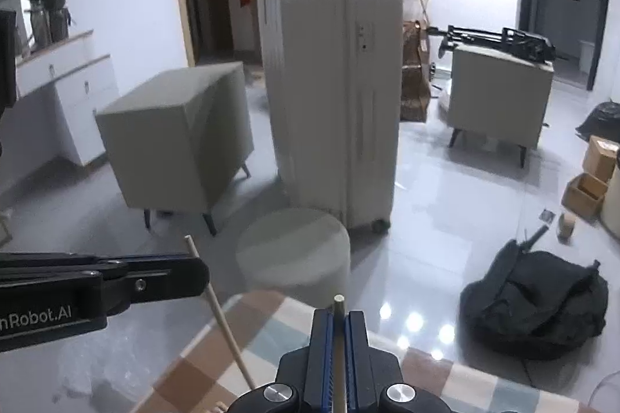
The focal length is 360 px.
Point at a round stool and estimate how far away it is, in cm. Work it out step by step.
Position in the image: (292, 251)
Edge pixels: (236, 249), (349, 262)
Span in pixels = √((349 − 236)² + (262 − 249)²) = 114 px
True span ≈ 27.3 cm
Distance = focal length × true span / span in pixels = 360 × 27.3 / 114 = 86.2 cm
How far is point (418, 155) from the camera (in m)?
1.540
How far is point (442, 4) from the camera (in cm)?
209.4
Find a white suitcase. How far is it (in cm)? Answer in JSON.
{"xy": [331, 39], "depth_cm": 69.8}
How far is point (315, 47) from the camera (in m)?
0.709
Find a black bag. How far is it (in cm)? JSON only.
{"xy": [537, 306], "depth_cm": 79.5}
